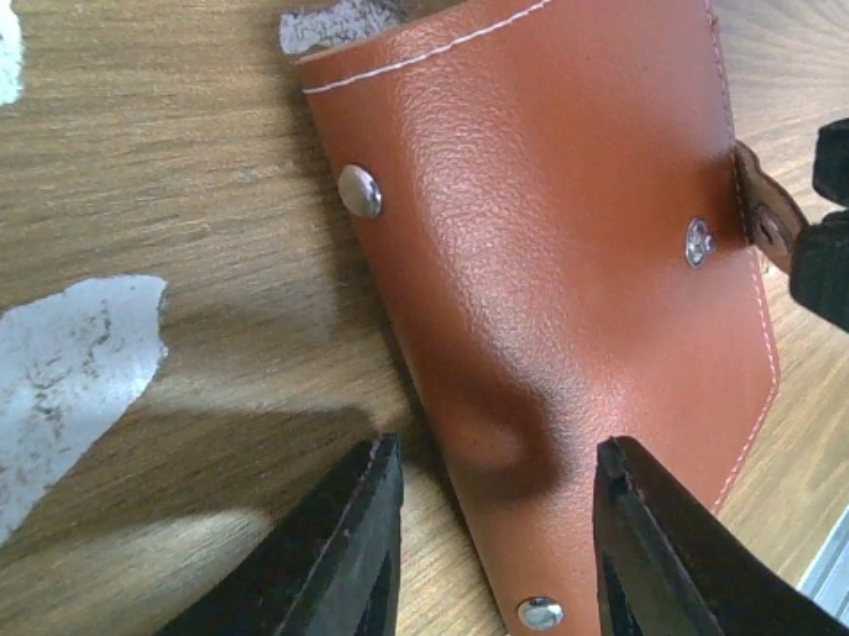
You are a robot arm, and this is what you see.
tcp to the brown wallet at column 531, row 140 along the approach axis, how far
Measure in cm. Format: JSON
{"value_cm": 1.4}
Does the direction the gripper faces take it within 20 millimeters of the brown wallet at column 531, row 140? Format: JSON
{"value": false}
